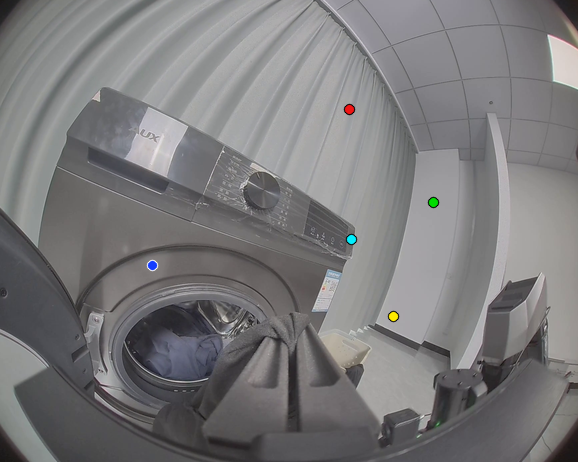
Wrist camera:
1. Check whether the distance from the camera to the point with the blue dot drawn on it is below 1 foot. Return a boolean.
true
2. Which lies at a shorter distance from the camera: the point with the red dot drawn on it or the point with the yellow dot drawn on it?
point with the red dot drawn on it
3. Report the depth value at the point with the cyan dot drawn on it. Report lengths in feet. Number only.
1.5
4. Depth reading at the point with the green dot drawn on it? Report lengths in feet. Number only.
7.1
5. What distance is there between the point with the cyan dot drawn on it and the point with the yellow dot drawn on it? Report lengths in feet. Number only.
7.8
